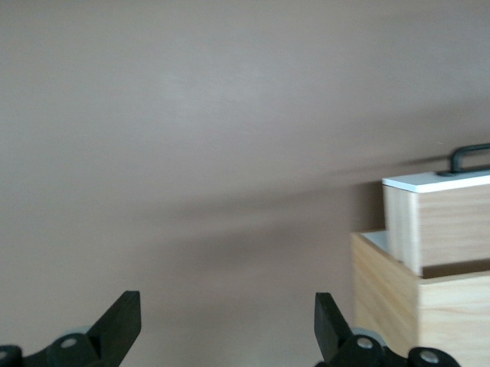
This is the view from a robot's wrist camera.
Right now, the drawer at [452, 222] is 362 millimetres from the gripper tips.
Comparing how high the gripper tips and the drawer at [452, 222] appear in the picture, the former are lower.
